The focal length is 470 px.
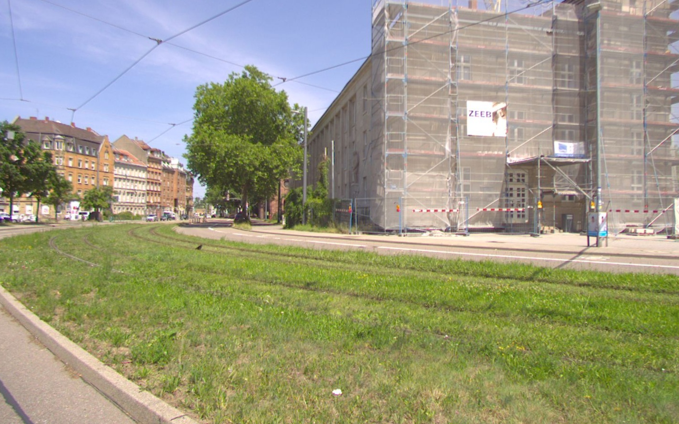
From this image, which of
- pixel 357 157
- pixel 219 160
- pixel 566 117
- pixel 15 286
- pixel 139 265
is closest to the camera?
pixel 15 286

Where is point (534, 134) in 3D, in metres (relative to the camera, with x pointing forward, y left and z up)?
(28.72, -11.97, 4.61)

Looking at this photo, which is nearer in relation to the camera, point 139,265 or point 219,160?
point 139,265

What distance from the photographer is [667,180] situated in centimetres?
2877

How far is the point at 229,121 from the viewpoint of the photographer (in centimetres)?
5213

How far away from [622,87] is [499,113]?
727 cm

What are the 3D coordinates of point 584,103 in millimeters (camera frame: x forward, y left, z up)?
(29443, -15515, 6707)

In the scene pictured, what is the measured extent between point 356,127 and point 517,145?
561 inches

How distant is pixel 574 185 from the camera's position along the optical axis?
23.9 metres

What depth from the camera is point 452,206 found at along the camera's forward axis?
26.0 metres

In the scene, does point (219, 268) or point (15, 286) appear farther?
point (219, 268)

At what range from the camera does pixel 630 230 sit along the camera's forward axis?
26.1 m

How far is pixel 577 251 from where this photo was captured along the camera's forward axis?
1570 centimetres

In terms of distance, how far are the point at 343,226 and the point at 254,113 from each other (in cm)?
3199

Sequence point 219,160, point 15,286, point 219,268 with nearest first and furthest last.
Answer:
point 15,286, point 219,268, point 219,160

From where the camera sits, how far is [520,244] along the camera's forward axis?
19938mm

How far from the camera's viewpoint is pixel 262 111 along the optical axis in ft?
165

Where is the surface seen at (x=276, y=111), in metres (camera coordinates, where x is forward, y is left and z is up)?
(50.48, 6.65, 10.47)

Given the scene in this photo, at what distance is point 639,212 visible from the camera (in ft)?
75.9

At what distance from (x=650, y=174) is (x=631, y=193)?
11.6 feet

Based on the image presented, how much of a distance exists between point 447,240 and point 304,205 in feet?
48.9

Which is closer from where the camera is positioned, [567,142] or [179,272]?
[179,272]

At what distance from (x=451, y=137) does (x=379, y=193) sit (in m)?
5.00
